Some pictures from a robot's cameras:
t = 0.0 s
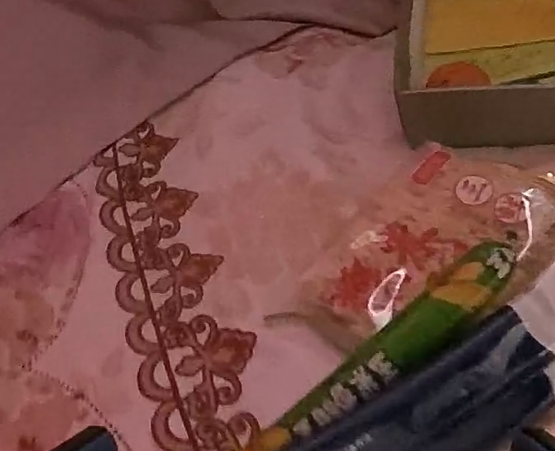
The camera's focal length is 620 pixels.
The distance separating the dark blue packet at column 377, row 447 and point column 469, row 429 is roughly 3.1 cm.
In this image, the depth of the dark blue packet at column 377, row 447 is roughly 17.3 cm.
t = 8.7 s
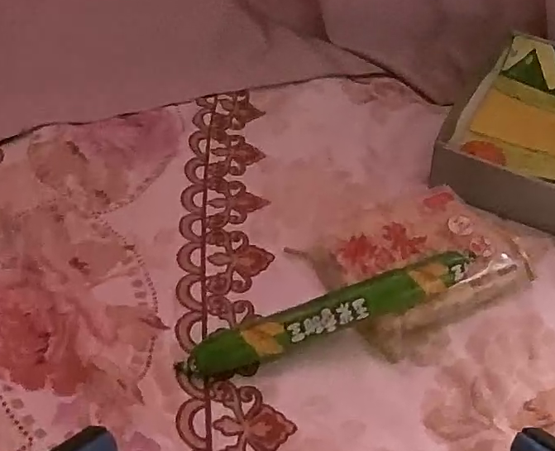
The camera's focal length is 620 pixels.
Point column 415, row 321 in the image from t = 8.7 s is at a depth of 29.5 cm.
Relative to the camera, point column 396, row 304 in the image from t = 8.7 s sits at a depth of 27.8 cm.
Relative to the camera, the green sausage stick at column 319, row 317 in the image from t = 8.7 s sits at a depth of 27.2 cm.
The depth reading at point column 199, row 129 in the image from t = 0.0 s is 34.6 cm.
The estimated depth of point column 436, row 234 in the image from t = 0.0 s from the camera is 23.2 cm.
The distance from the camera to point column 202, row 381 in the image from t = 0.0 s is 23.2 cm.
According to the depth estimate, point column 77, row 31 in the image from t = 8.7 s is 47.5 cm from the camera.
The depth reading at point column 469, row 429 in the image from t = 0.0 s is 17.7 cm.
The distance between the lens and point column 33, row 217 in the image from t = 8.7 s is 33.1 cm.
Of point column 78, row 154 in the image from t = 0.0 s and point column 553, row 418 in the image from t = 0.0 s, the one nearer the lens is point column 553, row 418 in the image from t = 0.0 s.
